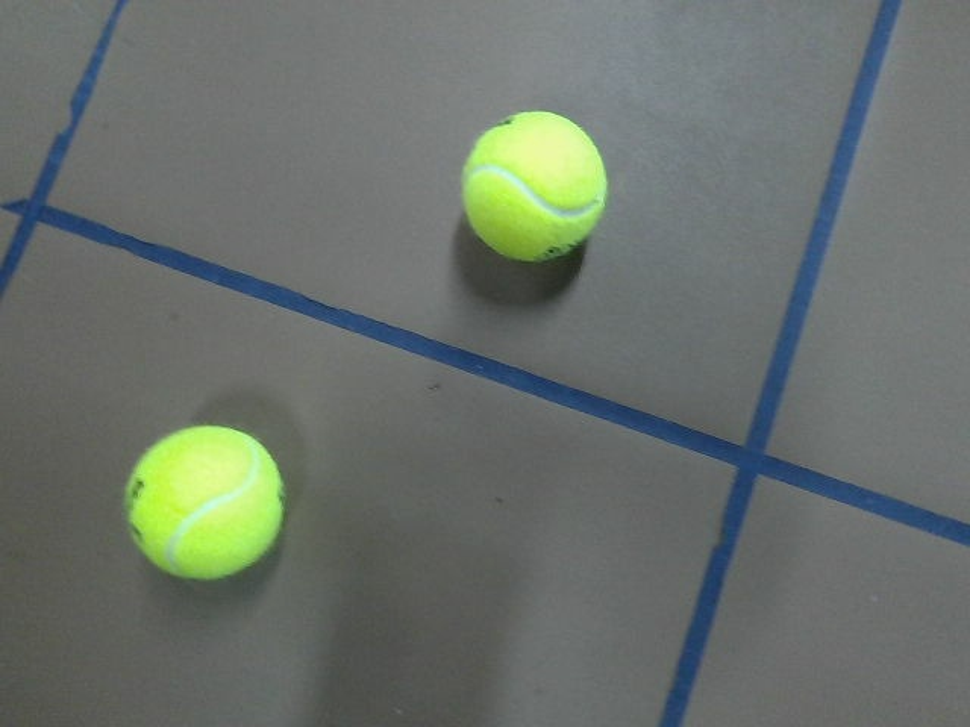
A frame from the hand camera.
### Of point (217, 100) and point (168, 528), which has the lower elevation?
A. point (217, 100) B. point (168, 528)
A

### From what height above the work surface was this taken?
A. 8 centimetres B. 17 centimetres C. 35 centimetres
C

